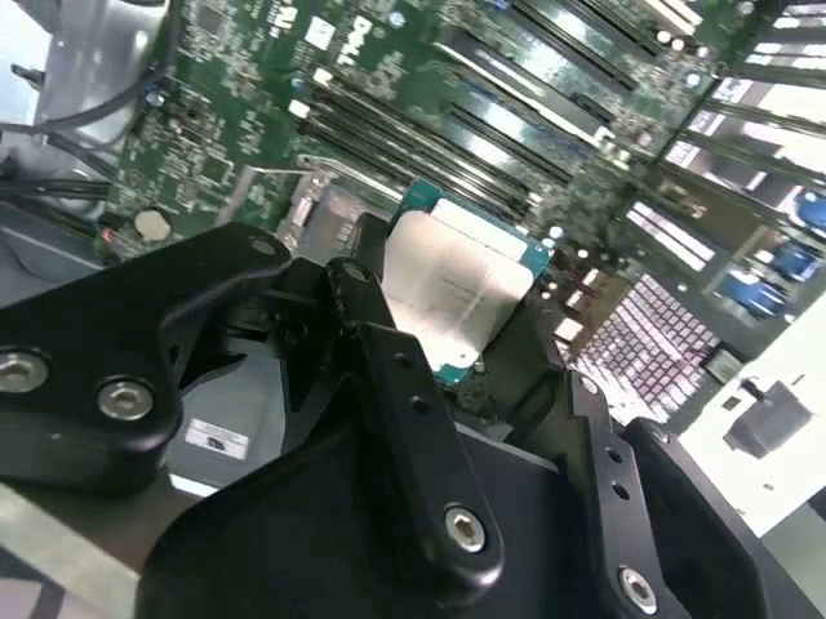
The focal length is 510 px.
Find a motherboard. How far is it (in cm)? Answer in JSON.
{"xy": [532, 108], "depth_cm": 23.6}
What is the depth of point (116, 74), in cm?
28.9
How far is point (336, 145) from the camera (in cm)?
30.1
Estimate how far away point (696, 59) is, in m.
0.292
